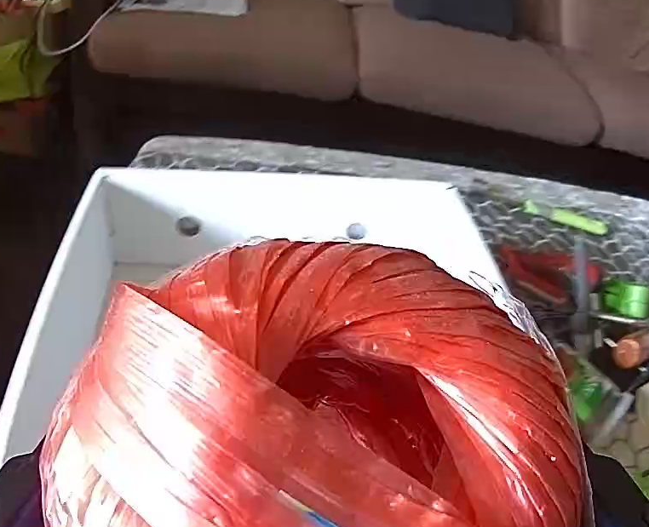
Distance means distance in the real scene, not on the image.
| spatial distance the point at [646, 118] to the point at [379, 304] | 1472 millimetres |
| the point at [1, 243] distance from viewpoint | 1013 millimetres |
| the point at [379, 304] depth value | 85 millimetres |
